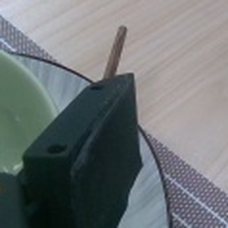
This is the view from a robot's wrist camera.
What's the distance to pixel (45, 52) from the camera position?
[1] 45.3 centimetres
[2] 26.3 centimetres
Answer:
2
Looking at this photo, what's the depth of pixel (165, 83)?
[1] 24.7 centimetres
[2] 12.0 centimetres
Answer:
1
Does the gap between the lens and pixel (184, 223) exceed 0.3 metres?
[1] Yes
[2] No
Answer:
2
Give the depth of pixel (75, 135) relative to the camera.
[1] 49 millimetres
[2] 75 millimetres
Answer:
2
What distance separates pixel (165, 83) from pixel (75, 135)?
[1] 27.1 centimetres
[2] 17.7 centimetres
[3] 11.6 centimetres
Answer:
2
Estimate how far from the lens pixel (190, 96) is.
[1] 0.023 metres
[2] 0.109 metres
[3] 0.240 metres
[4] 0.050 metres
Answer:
3
